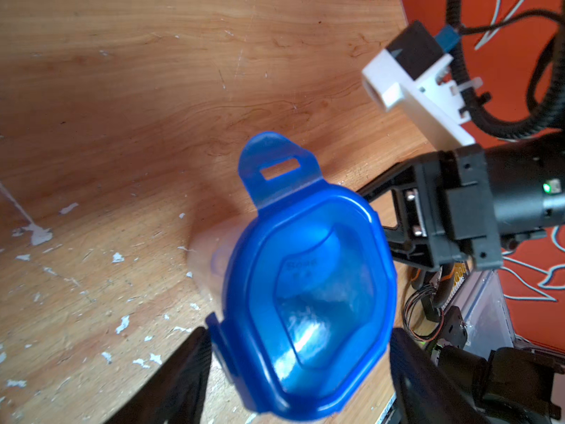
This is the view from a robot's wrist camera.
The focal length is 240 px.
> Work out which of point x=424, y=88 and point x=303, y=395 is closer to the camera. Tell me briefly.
Depth-wise, of point x=424, y=88 and point x=303, y=395, the nearer is point x=303, y=395.
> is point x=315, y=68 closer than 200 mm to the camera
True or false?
False
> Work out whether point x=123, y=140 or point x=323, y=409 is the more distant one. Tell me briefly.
Between point x=123, y=140 and point x=323, y=409, the greater distance from the camera belongs to point x=123, y=140.
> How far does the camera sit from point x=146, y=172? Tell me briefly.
Point x=146, y=172 lies at roughly 197 mm from the camera.
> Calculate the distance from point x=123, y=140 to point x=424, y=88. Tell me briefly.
From point x=123, y=140 to point x=424, y=88 it is 225 mm.
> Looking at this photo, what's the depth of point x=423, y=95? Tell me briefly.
The camera is separated from point x=423, y=95 by 157 mm.
